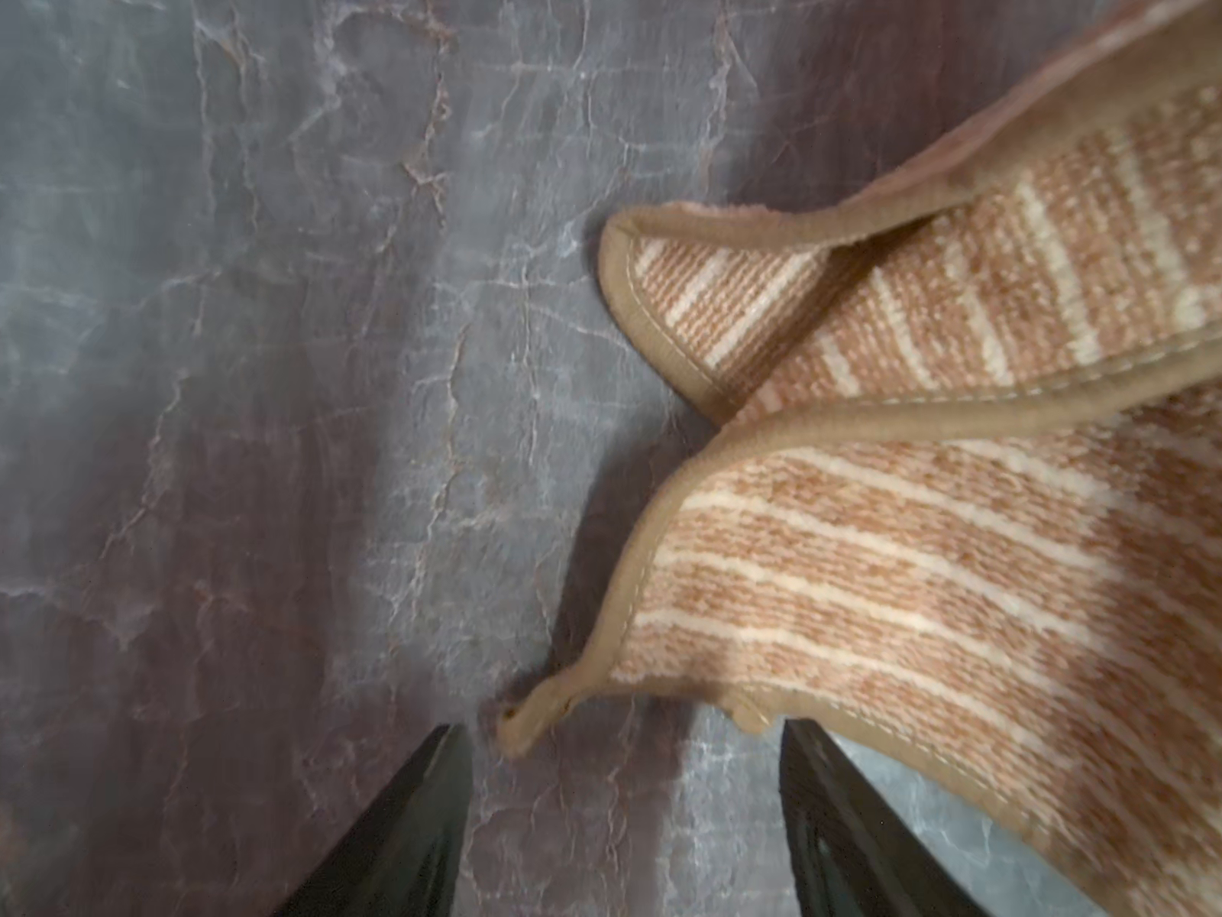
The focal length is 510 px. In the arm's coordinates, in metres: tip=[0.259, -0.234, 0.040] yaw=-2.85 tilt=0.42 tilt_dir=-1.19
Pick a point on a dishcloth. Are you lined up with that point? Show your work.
Dishcloth: at (1010, 556)
Going straight down, the gripper lands at: (630, 691)
Error right in the picture ≈ 0.079 m
Error up in the picture ≈ 0.030 m
Picture right, in the arm's axes = (cos(yaw), sin(yaw)) = (cos(-2.85), sin(-2.85)) = (-0.958, -0.287)
Picture up, in the arm's axes = (-sin(yaw), cos(yaw)) = (0.287, -0.958)
Move = error right * picture right + error up * picture up = 0.079 * (-0.958, -0.287) + 0.030 * (0.287, -0.958) = (-0.067, -0.051) m
New position = tip + move = (0.259, -0.234) + (-0.067, -0.051) = (0.192, -0.285) m
Length of the move = sqrt((-0.067)^2 + (-0.051)^2) = 0.084 m
Lined up (within 0.02 m)? 0.084 >= 0.02, so no
